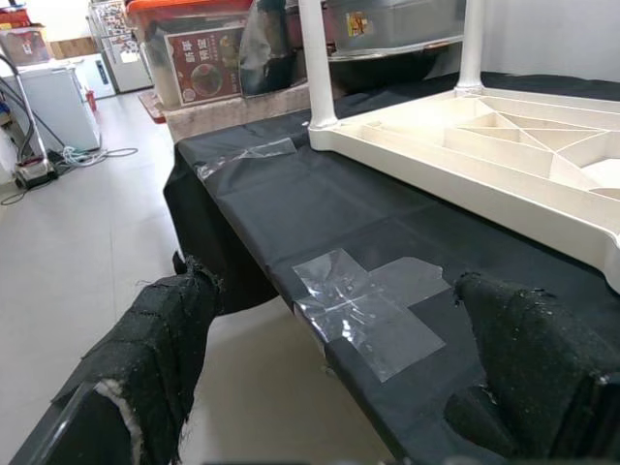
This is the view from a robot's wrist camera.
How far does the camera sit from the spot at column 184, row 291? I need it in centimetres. 8.6 cm
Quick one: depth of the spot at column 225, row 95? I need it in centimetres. 122.3 cm
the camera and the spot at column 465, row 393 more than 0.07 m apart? yep
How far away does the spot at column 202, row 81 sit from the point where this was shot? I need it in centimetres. 118.6 cm
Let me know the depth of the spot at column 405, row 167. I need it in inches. 19.7 in
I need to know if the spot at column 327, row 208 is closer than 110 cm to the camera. yep
